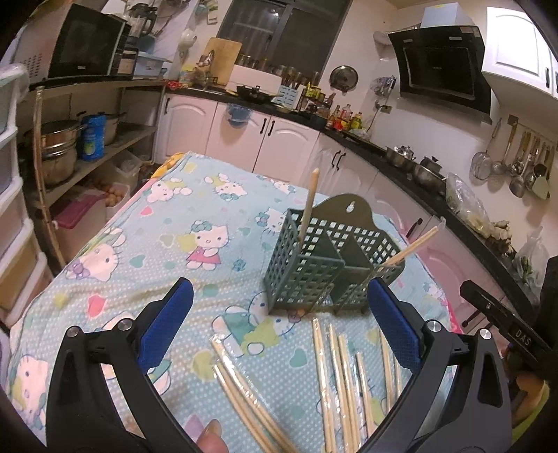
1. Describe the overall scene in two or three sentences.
A table covered with a pale blue cloth printed with cartoon characters and hearts stands in a kitchen. On it are a dark green, divided holder and several chopsticks or similar thin sticks laid out in front of it. Behind the table are white cabinets, a dark countertop with cookware and bottles, and shelves holding pots on the left.
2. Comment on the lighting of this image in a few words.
Bright and fairly even indoor lighting.
3. I need to know which is nearer the camera, the cat-print tablecloth at pixel (146, 251) or the spot at pixel (308, 68).
cat-print tablecloth at pixel (146, 251)
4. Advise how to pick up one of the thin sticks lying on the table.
Close the gripper gently across the stick's narrow width near its middle, keeping clear of the neighbouring sticks.
5. Find which of the green utensil basket at pixel (328, 265) and the spot at pixel (258, 76) lies farther from the camera.
spot at pixel (258, 76)
